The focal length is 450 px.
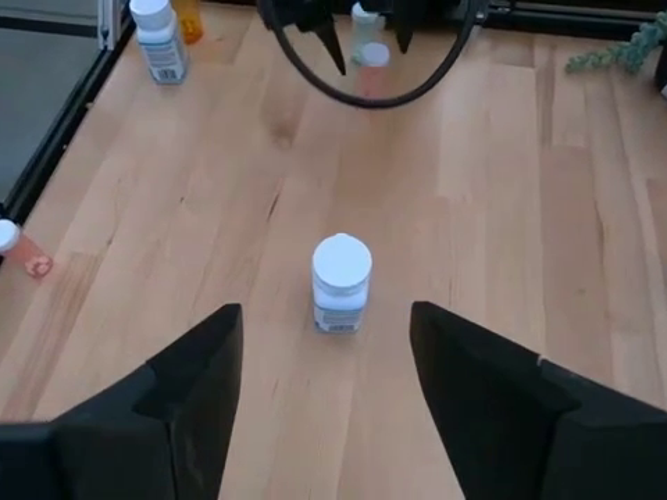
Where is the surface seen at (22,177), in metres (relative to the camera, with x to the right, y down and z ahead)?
(-0.310, -0.073, 0.420)

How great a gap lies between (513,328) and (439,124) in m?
0.218

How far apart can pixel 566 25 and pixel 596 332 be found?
1.184 ft

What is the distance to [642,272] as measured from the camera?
39.7 cm

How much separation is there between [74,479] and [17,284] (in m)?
0.425

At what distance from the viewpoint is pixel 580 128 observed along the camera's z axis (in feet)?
1.545

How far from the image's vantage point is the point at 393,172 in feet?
1.445

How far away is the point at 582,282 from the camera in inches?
15.39

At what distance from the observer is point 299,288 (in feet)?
1.249

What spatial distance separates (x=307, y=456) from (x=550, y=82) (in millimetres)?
449

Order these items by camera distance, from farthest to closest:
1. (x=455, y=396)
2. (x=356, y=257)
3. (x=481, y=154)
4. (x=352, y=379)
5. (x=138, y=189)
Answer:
1. (x=481, y=154)
2. (x=138, y=189)
3. (x=352, y=379)
4. (x=356, y=257)
5. (x=455, y=396)

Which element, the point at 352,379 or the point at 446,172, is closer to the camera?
the point at 352,379

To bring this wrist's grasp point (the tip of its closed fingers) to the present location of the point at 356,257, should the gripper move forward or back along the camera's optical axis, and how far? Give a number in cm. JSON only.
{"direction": "forward", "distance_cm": 19.3}

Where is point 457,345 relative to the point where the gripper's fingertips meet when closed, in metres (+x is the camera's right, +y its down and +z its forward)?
(0.023, 0.000, -0.022)

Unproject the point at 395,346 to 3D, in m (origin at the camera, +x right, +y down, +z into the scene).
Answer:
(0.048, 0.076, 0.360)

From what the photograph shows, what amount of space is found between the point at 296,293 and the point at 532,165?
0.849 feet

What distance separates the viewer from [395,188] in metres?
0.432

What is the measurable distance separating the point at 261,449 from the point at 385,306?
146 millimetres

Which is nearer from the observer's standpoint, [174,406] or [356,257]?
[174,406]

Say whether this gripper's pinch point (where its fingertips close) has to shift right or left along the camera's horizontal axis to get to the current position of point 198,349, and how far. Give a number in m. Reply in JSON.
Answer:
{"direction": "left", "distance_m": 0.024}

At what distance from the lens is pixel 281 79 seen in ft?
1.631

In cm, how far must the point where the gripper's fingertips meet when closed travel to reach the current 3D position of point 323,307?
20.8

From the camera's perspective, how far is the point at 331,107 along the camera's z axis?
1.572ft

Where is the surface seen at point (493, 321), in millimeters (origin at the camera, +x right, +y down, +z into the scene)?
(127, 57, 372)

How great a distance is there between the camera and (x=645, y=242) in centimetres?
41.1

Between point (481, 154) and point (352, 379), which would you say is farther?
point (481, 154)

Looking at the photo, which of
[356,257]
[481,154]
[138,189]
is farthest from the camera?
[481,154]
